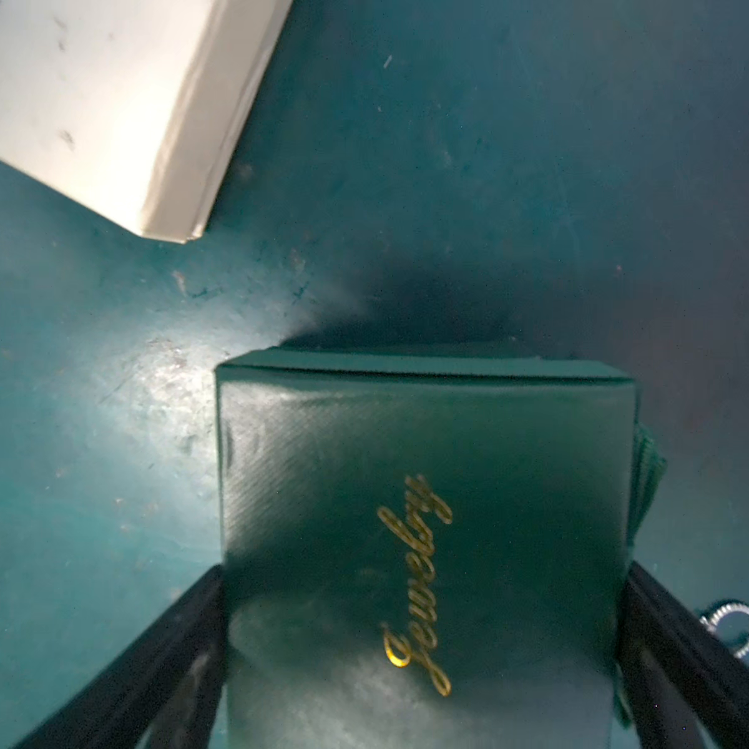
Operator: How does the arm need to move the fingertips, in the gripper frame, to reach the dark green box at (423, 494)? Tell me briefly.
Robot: Travel 0.3 cm to the left, 2.9 cm up and 0.2 cm forward.
